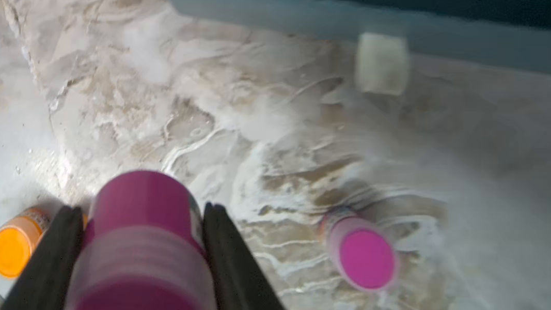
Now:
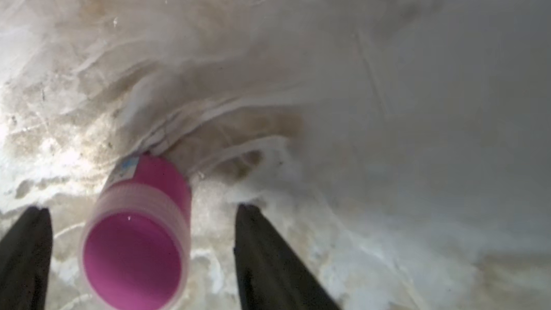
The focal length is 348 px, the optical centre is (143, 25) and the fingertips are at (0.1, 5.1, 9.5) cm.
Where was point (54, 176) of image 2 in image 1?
[286, 207]
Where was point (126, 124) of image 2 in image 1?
[338, 187]
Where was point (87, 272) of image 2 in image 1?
[339, 259]
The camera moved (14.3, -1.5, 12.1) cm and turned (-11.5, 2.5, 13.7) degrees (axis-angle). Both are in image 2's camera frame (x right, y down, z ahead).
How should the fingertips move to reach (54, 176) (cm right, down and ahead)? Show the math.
Match in image 1: (286, 207)
Lens distortion: small
With the camera's turn undone = (286, 207) rotated by (11.5, -2.5, -13.7) degrees = (287, 91)
Shift in x = 287 - 54 = 233 px
Pixels from centre = 287 - 143 = 144 px
Depth = (focal length * move right - pixels from centre * move ahead) / shift = (348 * 14.3 - 144 * 12.1) / 233 = (4976.4 - 1742.4) / 233 = 3234 / 233 = 13.9 cm
Right of the camera: about -3.5 cm
Down from the camera: about 5.6 cm
Offset = (right, down, depth) - fingertips = (-3.5, 5.6, 13.9) - (0.1, 5.1, 9.5) = (-3.6, 0.5, 4.4) cm
Would closing now pinch that exact spot? no
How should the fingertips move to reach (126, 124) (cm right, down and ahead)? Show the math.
Match in image 1: (338, 187)
Lens distortion: small
With the camera's turn undone = (338, 187) rotated by (11.5, -2.5, -13.7) degrees = (331, 62)
Shift in x = 331 - 126 = 205 px
Pixels from centre = 331 - 143 = 188 px
Depth = (focal length * move right - pixels from centre * move ahead) / shift = (348 * 14.3 - 188 * 12.1) / 205 = (4976.4 - 2274.8) / 205 = 2701.6 / 205 = 13.2 cm
Right of the camera: about -0.6 cm
Down from the camera: about 3.5 cm
Offset = (right, down, depth) - fingertips = (-0.6, 3.5, 13.2) - (0.1, 5.1, 9.5) = (-0.7, -1.6, 3.7) cm
Would closing now pinch that exact spot? no
